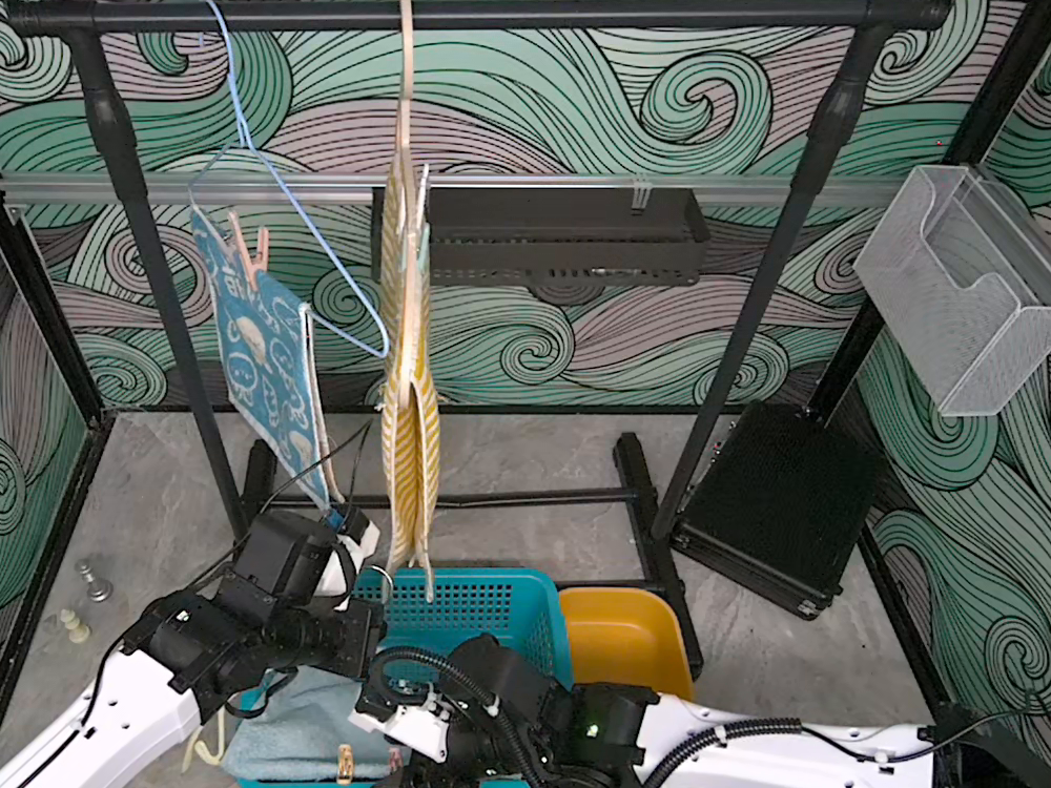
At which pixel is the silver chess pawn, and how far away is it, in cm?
(100, 591), 100.4 cm
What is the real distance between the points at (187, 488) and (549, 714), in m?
0.720
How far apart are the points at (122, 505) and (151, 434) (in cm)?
14.1
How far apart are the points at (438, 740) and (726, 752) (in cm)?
25.0
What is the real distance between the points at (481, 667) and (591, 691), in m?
0.089
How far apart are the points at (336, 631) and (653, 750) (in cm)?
27.3
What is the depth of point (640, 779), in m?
0.541
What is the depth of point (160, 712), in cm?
48.4
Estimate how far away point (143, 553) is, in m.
1.066
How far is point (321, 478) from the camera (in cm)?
76.0
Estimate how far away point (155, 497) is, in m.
1.126
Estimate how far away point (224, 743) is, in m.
0.762
